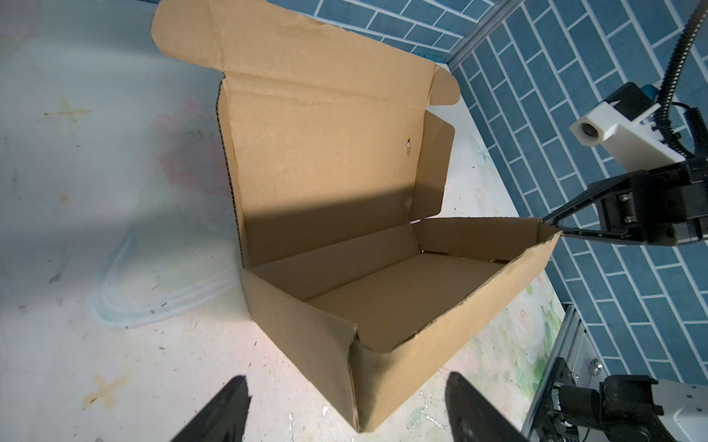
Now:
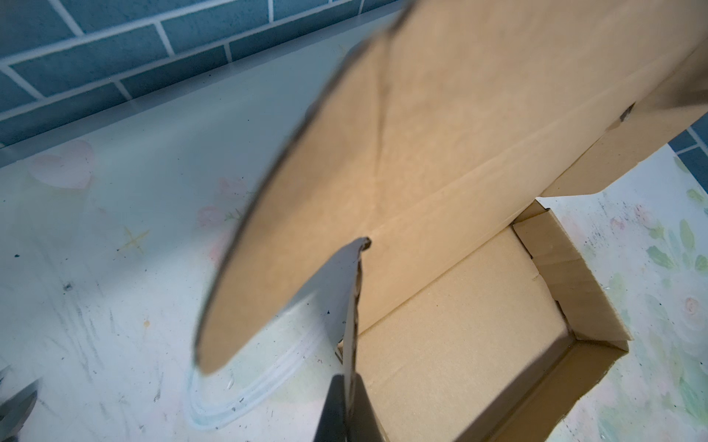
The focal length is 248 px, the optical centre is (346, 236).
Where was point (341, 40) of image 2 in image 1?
hidden
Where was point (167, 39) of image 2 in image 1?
out of view
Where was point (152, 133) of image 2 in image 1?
[121, 28]
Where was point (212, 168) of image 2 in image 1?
[181, 86]
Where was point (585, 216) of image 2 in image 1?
hidden
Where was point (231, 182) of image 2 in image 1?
[199, 105]
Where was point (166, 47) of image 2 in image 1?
out of view
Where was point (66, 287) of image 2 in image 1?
out of view
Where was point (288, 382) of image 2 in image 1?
[220, 297]
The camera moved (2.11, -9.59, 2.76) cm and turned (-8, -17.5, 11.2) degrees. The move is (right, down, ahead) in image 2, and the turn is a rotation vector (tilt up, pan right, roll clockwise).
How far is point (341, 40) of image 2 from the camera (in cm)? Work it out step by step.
In image 1: hidden, so can't triangulate
Depth by eye ≈ 34.4 cm
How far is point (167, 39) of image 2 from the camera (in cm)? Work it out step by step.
In image 1: out of view, so can't triangulate
Depth by eye ≈ 25.3 cm
